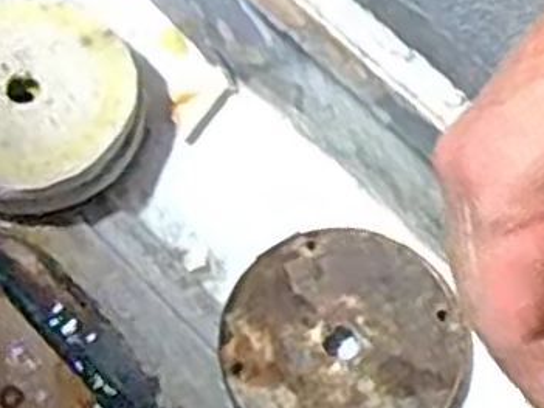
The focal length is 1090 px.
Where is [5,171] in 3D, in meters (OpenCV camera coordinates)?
(-0.135, -0.016, 0.557)

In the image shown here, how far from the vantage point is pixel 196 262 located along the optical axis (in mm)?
587

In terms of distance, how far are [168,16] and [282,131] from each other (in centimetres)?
9.7

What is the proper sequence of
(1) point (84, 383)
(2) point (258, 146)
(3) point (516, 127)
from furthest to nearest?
(2) point (258, 146)
(1) point (84, 383)
(3) point (516, 127)

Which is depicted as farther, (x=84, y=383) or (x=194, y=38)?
(x=194, y=38)

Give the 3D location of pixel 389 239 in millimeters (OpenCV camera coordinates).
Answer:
(62, 19, 572)

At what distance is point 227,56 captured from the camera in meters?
0.615

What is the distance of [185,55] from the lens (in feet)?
2.069

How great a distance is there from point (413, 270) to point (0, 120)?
0.749ft

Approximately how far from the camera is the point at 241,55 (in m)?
0.606

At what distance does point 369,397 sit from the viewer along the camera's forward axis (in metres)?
0.537

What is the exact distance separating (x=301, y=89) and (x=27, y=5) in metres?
0.157

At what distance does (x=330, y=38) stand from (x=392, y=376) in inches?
6.80

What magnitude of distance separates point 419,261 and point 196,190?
13.0cm

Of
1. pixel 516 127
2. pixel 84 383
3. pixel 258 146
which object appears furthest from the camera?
pixel 258 146

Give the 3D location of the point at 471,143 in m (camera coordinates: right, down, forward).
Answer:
(0.053, -0.016, 0.290)

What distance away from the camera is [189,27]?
635 millimetres

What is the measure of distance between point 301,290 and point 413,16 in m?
0.203

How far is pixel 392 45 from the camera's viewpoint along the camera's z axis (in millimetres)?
473

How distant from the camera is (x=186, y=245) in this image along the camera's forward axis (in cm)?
59.2

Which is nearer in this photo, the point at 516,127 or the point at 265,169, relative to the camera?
the point at 516,127

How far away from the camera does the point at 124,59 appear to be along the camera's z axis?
1.917 ft
